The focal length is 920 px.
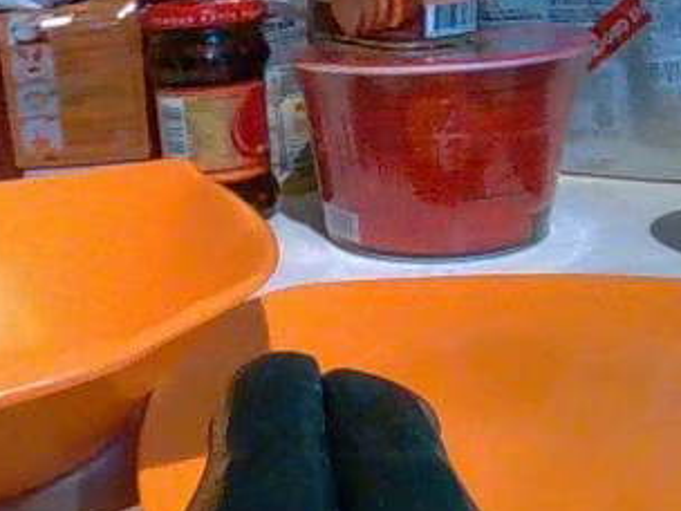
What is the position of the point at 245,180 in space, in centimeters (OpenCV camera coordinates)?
(-4.6, -3.6, 44.4)

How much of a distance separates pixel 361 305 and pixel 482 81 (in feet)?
0.350

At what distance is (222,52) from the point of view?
0.426 metres

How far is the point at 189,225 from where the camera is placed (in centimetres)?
30.0

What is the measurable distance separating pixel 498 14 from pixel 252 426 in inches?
17.50

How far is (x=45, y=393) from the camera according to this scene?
0.176 meters

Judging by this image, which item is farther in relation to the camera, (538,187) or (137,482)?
(538,187)

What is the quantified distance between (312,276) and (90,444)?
0.173 meters

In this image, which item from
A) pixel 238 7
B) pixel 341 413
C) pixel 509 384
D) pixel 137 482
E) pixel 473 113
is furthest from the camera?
pixel 238 7

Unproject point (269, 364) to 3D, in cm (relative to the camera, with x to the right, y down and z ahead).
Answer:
(-0.7, 1.1, 9.5)

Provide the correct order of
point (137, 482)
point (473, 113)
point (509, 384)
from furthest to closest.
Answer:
point (473, 113), point (509, 384), point (137, 482)

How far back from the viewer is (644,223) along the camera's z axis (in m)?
0.432

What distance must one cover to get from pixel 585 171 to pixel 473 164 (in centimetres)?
14.8

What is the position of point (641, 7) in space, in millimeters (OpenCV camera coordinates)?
(140, -115, 455)

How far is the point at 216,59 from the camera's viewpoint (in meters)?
0.426

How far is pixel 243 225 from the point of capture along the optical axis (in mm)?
275

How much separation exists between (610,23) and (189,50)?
20.4 centimetres

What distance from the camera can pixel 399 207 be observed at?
387mm

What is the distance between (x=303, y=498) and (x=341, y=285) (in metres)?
0.253

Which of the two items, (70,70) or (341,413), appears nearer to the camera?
(341,413)

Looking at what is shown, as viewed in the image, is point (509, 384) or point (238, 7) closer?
point (509, 384)

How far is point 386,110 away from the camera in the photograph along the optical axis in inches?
14.54

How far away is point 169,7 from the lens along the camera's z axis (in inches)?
16.82
